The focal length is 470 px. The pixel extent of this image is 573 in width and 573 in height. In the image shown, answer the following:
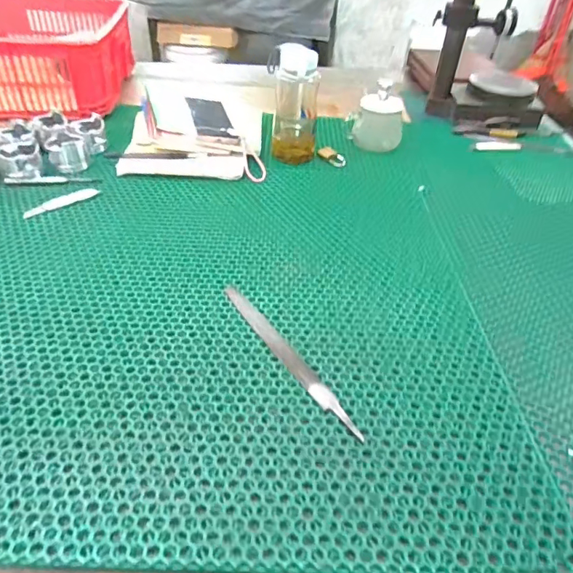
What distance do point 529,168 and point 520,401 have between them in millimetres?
554

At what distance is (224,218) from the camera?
2.274 ft

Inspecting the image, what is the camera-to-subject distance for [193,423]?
16.83 inches

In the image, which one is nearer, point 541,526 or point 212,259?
point 541,526

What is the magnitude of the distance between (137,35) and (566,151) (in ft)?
6.274

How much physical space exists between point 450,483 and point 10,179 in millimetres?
736

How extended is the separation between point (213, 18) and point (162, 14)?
226mm

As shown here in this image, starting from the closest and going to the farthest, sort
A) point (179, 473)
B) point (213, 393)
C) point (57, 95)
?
point (179, 473) < point (213, 393) < point (57, 95)

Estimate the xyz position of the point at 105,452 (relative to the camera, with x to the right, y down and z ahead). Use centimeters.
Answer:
(-15.4, 14.2, 40.1)

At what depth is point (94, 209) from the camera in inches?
27.11

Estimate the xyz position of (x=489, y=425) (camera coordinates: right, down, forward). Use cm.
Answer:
(19.0, 12.9, 44.0)

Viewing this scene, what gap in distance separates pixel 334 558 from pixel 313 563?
0.64 inches

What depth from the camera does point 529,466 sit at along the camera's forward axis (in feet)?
1.342

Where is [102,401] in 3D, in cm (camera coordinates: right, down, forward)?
(-17.2, 10.7, 43.9)

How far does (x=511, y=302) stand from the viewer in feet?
1.918

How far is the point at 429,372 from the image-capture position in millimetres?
484

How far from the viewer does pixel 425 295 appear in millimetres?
583

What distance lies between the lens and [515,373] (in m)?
0.494

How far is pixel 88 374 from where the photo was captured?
0.461m

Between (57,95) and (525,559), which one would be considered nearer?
(525,559)

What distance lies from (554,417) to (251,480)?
0.976 feet

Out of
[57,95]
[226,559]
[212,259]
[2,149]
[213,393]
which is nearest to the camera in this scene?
[226,559]

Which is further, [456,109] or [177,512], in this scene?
[456,109]
